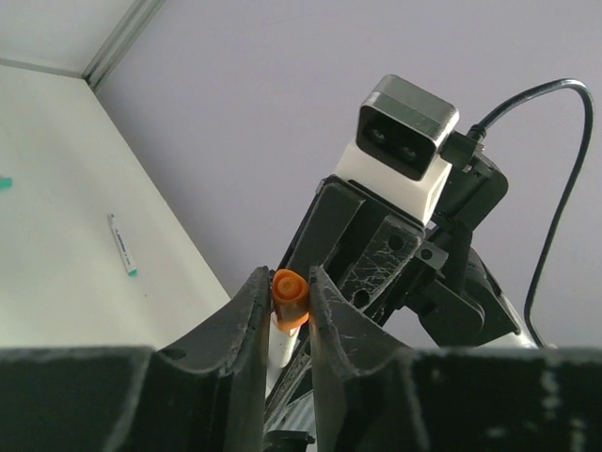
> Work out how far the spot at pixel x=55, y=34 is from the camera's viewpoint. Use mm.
~701 millimeters
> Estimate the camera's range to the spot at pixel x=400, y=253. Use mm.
~201 millimeters
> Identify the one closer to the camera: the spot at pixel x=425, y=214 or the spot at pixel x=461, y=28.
the spot at pixel x=425, y=214
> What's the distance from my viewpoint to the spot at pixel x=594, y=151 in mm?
~565 millimeters
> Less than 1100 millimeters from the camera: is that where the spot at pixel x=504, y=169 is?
yes
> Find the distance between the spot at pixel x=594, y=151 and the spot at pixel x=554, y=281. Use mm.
~196 millimeters
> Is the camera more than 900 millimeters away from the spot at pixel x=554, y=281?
no
